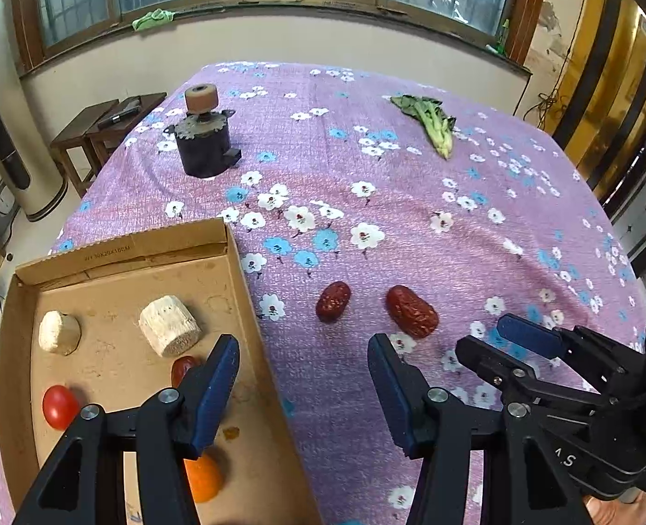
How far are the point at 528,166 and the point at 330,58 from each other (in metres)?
0.951

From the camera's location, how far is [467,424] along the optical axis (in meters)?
0.063

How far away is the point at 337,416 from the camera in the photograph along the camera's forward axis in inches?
6.42

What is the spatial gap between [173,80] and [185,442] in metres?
1.455

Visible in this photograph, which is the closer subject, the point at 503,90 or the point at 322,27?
the point at 322,27

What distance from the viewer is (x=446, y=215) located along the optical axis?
250mm

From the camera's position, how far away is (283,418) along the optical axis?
12.9cm

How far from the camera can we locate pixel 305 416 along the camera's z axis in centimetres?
16.1

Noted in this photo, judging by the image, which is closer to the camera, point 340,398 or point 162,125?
point 340,398

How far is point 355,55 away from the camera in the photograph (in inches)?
37.81

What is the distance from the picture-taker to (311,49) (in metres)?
0.939

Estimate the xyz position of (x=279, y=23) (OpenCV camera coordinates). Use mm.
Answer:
(-153, -965, 833)

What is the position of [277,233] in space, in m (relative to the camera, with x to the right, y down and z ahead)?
(-0.038, -0.025, 0.240)

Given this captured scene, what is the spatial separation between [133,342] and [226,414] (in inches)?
3.27

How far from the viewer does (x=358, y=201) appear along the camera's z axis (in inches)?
10.37

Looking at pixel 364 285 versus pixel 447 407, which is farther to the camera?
pixel 364 285

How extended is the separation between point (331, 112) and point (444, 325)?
32.8cm

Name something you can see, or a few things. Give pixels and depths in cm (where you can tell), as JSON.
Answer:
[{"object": "cardboard tray", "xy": [266, 370], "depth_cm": 14.8}, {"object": "leafy green vegetable", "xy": [432, 121], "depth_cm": 37.1}, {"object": "cherry tomato", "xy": [60, 407]}, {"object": "tan roller", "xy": [201, 99], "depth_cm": 21.9}]
